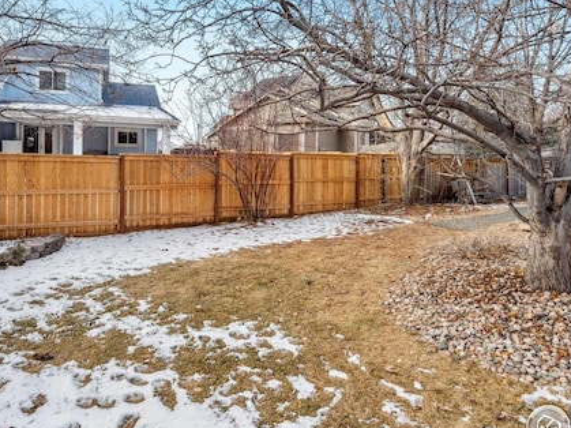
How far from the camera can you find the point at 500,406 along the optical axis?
8.33ft

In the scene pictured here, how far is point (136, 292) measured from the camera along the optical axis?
4325 millimetres

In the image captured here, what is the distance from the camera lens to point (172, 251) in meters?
6.36

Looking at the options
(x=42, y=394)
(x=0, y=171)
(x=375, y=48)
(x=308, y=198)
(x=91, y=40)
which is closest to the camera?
(x=42, y=394)

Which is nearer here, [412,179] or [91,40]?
[91,40]

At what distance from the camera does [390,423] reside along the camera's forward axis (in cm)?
232

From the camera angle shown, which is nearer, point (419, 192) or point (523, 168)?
point (523, 168)

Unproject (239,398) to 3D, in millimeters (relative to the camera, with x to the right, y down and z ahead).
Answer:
(-301, 1148, 2501)

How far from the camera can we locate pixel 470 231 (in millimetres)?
8159

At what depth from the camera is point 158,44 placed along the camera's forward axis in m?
3.03

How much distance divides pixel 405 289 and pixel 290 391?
2370 millimetres

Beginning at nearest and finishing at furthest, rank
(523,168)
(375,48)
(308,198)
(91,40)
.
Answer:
1. (375,48)
2. (523,168)
3. (91,40)
4. (308,198)

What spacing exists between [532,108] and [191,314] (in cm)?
385

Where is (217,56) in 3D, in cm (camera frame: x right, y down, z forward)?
(-55, -126, 296)

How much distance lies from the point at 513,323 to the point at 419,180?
32.4 feet

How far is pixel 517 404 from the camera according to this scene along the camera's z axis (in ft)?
8.46

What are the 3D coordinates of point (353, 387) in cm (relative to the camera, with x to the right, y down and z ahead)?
(43, 113, 266)

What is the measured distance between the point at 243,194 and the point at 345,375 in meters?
6.81

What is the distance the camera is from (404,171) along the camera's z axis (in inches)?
479

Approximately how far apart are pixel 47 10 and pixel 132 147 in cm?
994

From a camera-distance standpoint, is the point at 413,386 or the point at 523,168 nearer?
the point at 413,386

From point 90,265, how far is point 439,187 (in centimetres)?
1140

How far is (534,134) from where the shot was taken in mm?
3791
